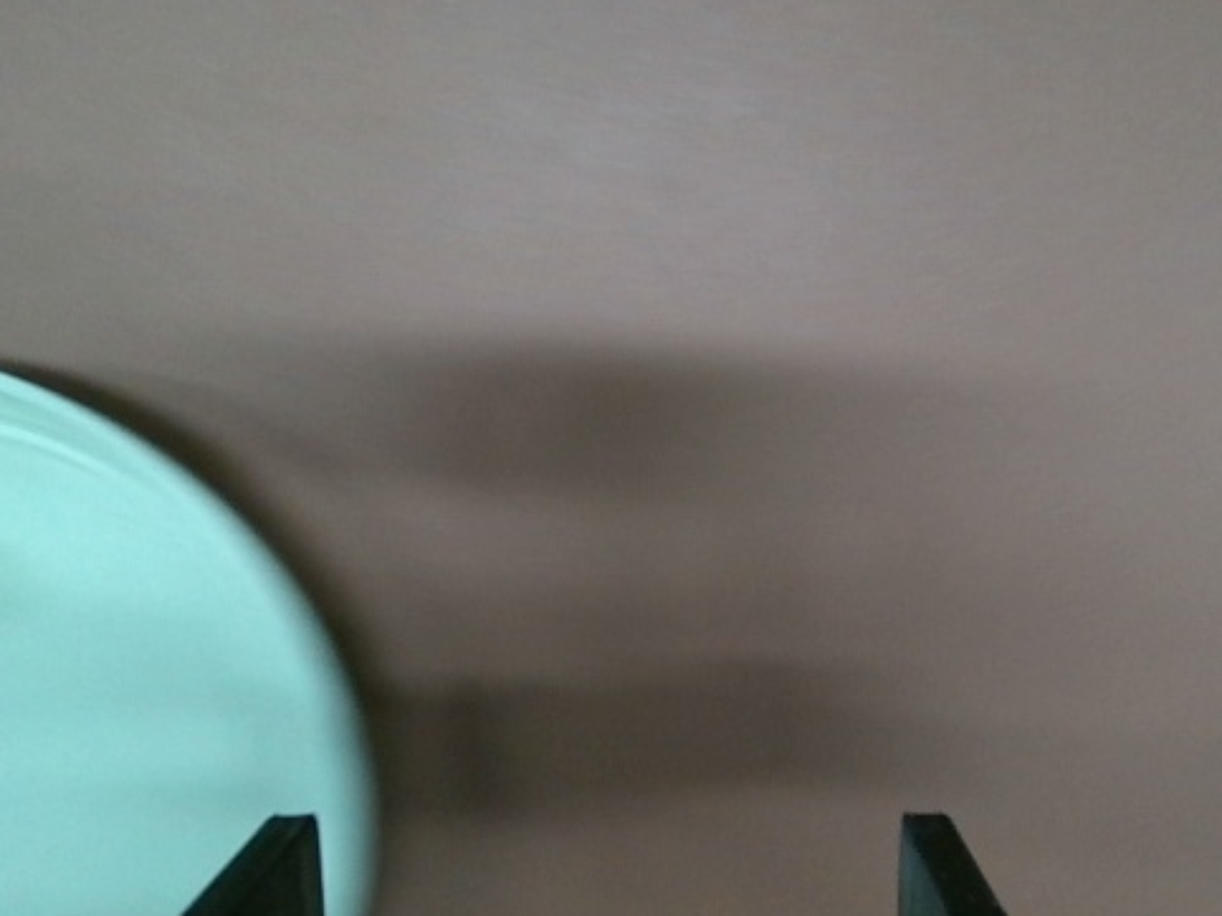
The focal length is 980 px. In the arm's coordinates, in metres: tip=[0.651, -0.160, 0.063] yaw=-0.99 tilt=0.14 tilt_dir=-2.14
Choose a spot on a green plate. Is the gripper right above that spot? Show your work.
Green plate: at (120, 692)
Going straight down, the gripper lands at: (614, 655)
Offset right in the picture ≈ -0.114 m
Offset up in the picture ≈ -0.002 m
Picture right, in the arm's axes = (cos(yaw), sin(yaw)) = (cos(-0.99), sin(-0.99)) = (0.549, -0.836)
Picture up, in the arm's axes = (-sin(yaw), cos(yaw)) = (0.836, 0.549)
Move = offset right × picture right + offset up × picture up = -0.114 × (0.549, -0.836) + (-0.002) × (0.836, 0.549) = (-0.064, 0.094) m
New position = tip + move = (0.651, -0.160) + (-0.064, 0.094) = (0.587, -0.066) m
Distance to move = √((-0.064)² + 0.094²) = 0.114 m
Lined up (within 0.02 m)? 0.114 ≥ 0.02, so no
